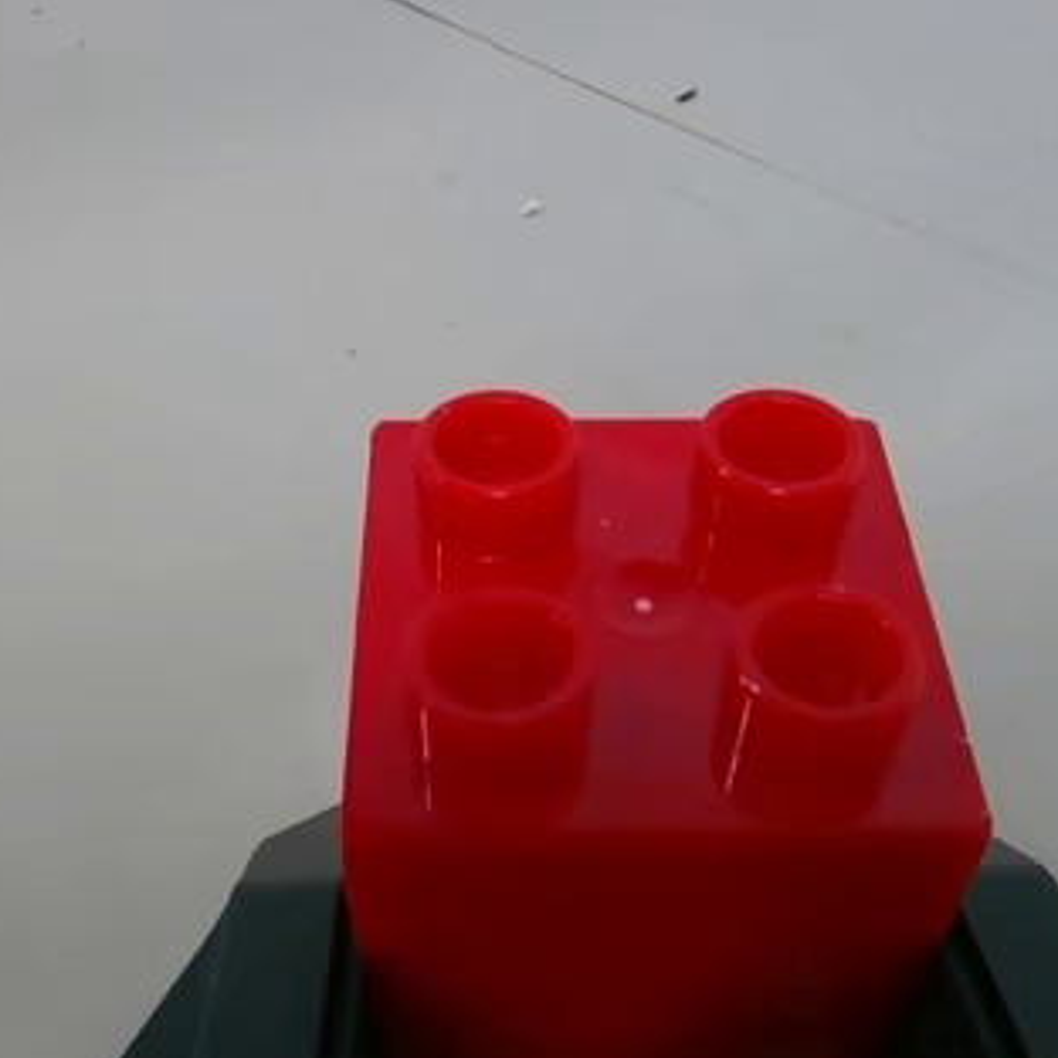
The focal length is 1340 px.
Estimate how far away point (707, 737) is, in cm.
6.8
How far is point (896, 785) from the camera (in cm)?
6.7
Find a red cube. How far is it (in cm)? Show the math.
Position in the image: (669, 812)
Edges: (347, 768), (974, 768)
Apparent size = 974 - 347 = 627 px
True size ~ 3.2 cm
Distance from the camera = focal length * true size / apparent size = 1340 * 3.2 / 627 = 6.8 cm
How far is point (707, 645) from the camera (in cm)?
7.2
